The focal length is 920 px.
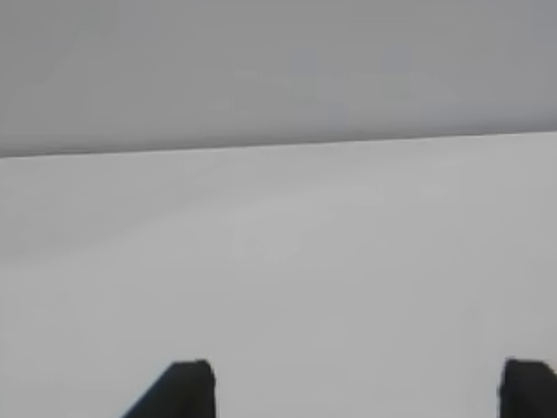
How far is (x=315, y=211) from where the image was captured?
1.579 feet

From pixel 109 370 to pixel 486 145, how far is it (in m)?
0.242

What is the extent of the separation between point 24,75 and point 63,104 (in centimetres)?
2.5

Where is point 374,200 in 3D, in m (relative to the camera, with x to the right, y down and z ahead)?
(0.051, -0.004, 0.485)

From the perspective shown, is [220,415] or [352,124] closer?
[220,415]

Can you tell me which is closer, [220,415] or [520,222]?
[220,415]

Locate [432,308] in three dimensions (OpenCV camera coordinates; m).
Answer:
(0.071, 0.046, 0.420)

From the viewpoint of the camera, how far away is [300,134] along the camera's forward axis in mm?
527

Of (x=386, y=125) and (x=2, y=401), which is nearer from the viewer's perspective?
(x=2, y=401)

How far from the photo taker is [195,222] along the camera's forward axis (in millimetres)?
484

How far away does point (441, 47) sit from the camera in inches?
19.08

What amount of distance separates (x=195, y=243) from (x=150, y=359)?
7.8 centimetres

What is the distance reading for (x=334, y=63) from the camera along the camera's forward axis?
494 millimetres

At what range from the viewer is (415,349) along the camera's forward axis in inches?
15.79

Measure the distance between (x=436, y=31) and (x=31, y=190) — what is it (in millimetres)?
236

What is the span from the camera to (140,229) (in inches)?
19.05

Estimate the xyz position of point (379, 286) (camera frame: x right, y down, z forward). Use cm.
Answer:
(4.8, 3.7, 43.3)

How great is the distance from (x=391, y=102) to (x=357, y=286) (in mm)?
125

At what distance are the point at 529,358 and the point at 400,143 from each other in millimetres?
171

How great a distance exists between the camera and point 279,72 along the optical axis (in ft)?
1.638

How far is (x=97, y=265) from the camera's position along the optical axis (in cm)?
46.4
